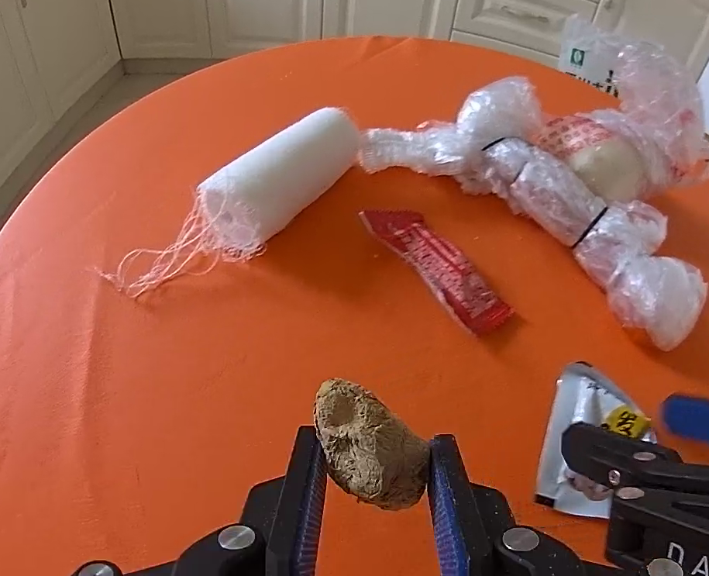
Operator: At what distance from the camera does the round orange table at pixel x=78, y=388 appear, in m?
Robot: Approx. 0.186 m
Operator: What's the camera's distance to point x=186, y=314, in m?
Robot: Approx. 0.214 m
Operator: At what distance from the camera does point x=293, y=243 appear, in m?
Robot: Approx. 0.244 m
Operator: Looking at this photo, what's the depth of point x=109, y=85, in m?
Robot: Approx. 1.568 m
Operator: Distance of point x=246, y=277 from the lens, in m?
Robot: Approx. 0.230 m
Operator: Which object lies further away from the lens, point x=538, y=400 or point x=125, y=219?
Robot: Point x=125, y=219
Operator: Could you tell me how far apart point x=216, y=201 and the round orange table at pixel x=78, y=388 really are, in m?
Robot: Approx. 0.103 m
Operator: What distance separates point x=216, y=201 from the camera, in m?
Robot: Approx. 0.208 m
